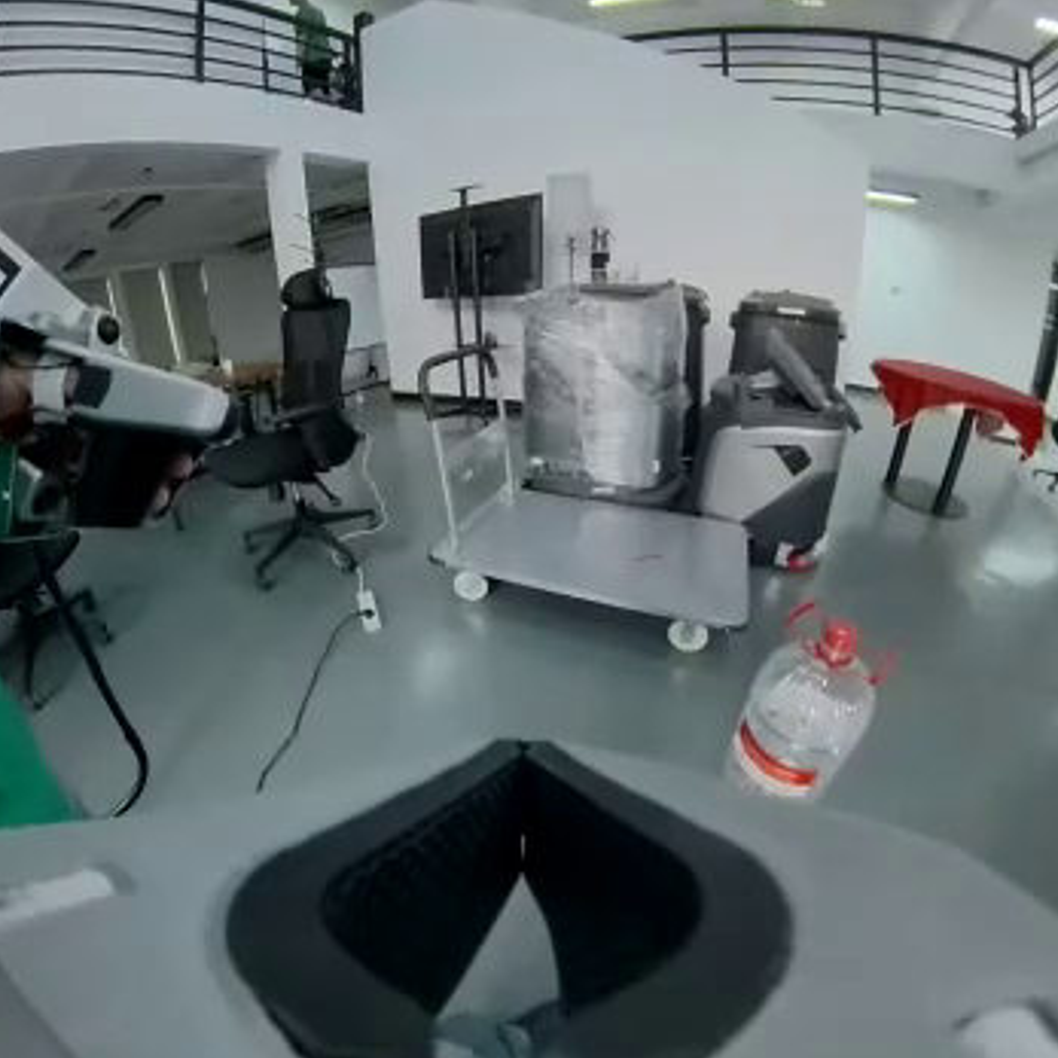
which one is more distant the plastic-wrapped load near x=605, y=394 or the cart
Answer in a sentence.
Answer: The plastic-wrapped load is farther.
Looking at the plastic-wrapped load near x=605, y=394, how wide is it? Answer in a sentence.
Answer: That'd be about 0.69 metres.
Estimate how far the cart near x=675, y=568 lies from the plastic-wrapped load near x=605, y=394 in the physical scene. Tell me briefly.
Answer: About 0.78 metres apart.
